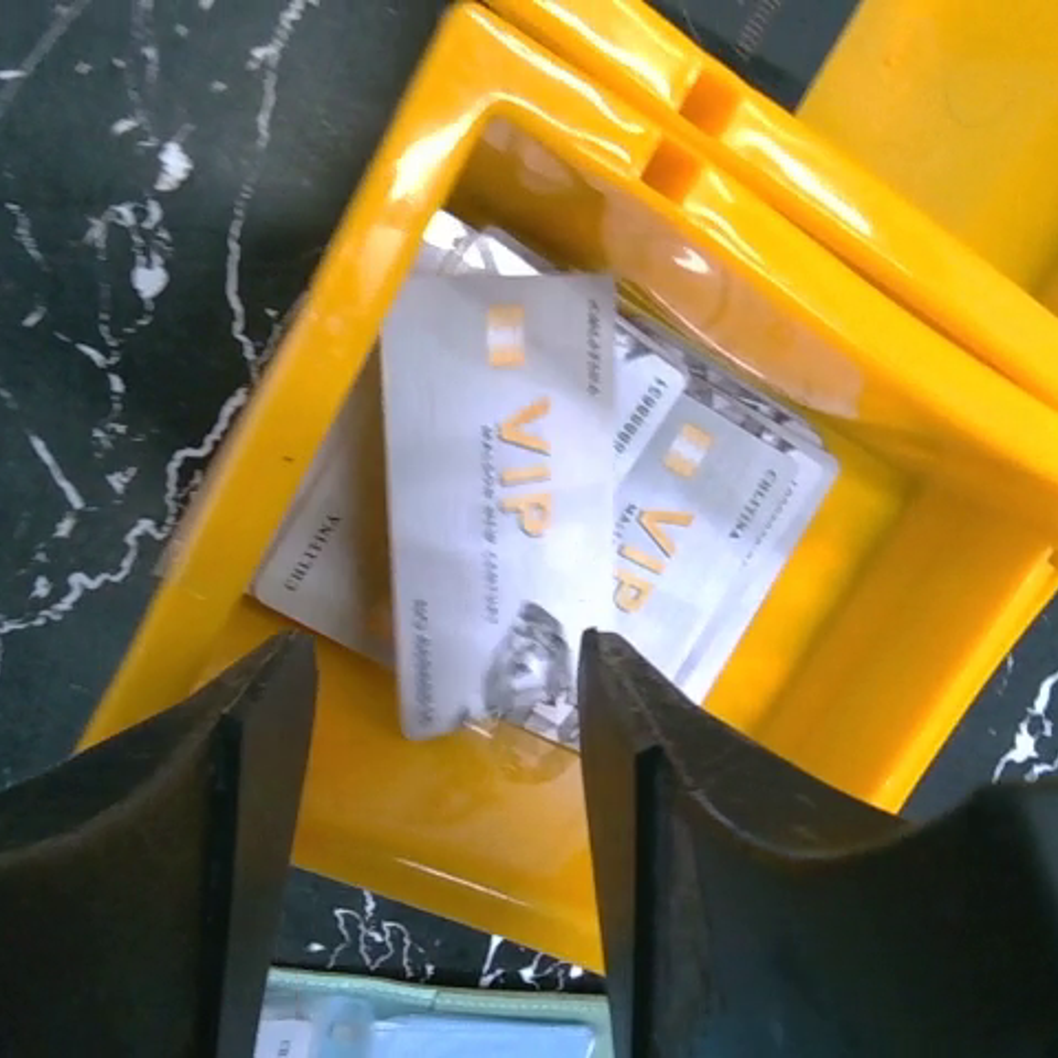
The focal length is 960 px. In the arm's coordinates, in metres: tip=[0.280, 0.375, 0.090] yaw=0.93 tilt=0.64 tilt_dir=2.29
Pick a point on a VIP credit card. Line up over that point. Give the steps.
VIP credit card: pixel (499, 340)
Where the gripper would land: (413, 571)
Error right in the picture: about 0.017 m
Error up in the picture: about 0.045 m
Picture right, in the arm's axes = (cos(yaw), sin(yaw)) = (cos(0.93), sin(0.93)) = (0.598, 0.802)
Picture up, in the arm's axes = (-sin(yaw), cos(yaw)) = (-0.802, 0.598)
Move = error right * picture right + error up * picture up = 0.017 * (0.598, 0.802) + 0.045 * (-0.802, 0.598) = (-0.026, 0.041) m
New position = tip + move = (0.280, 0.375) + (-0.026, 0.041) = (0.254, 0.416) m
Distance to move = sqrt((-0.026)^2 + 0.041^2) = 0.049 m
Lined up before moving (within 0.02 m)? 0.049 >= 0.02, so no
